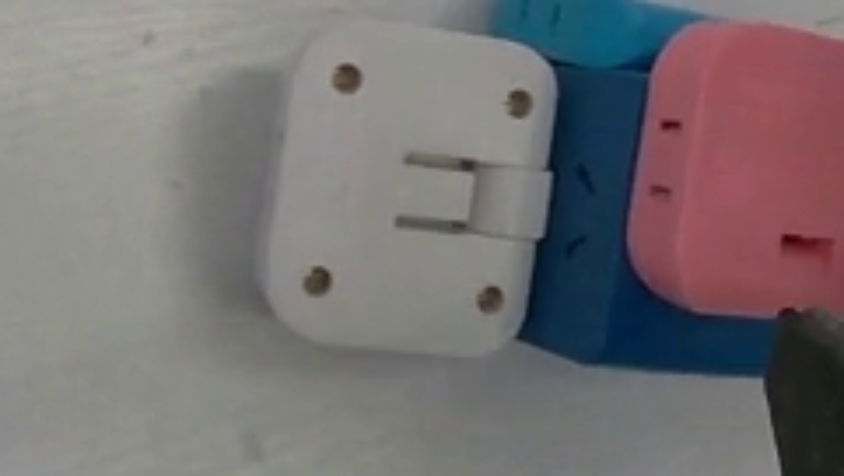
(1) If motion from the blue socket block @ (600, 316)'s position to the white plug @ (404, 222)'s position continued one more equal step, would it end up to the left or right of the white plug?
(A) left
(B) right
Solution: A
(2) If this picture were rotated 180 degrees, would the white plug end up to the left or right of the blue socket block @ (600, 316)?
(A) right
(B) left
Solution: A
